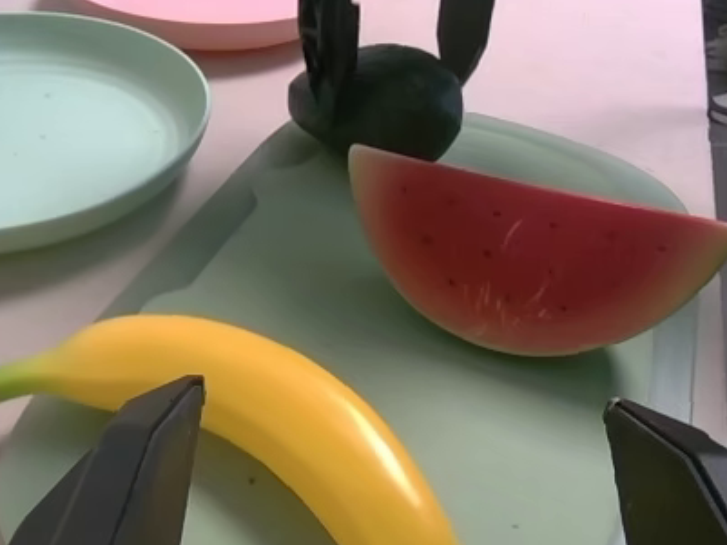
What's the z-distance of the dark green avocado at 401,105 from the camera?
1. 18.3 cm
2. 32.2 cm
2
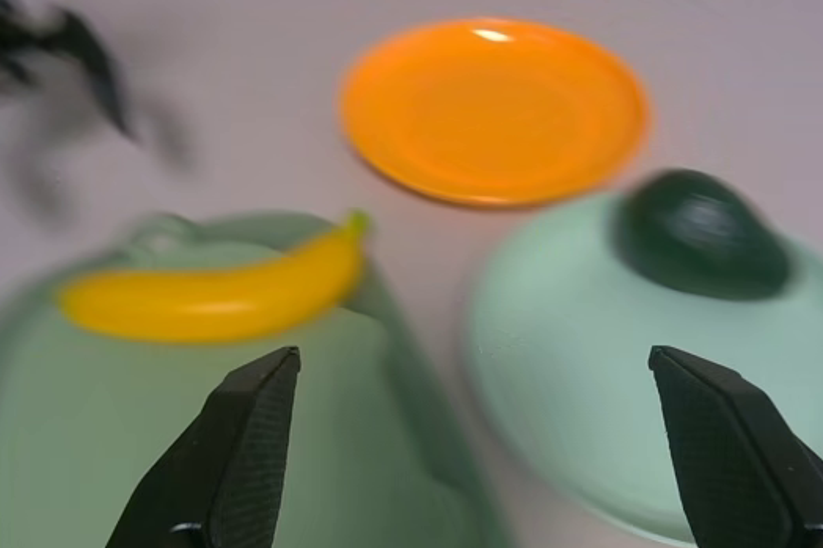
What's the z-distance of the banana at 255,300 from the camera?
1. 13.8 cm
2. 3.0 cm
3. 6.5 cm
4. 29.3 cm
4
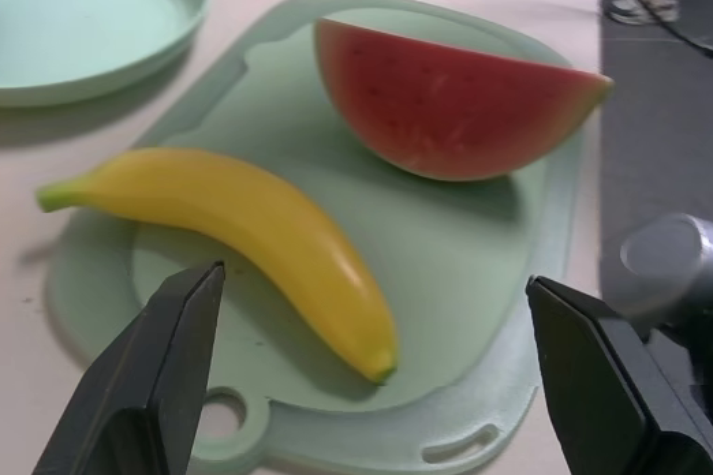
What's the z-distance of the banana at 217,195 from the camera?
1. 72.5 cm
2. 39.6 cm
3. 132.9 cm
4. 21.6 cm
4
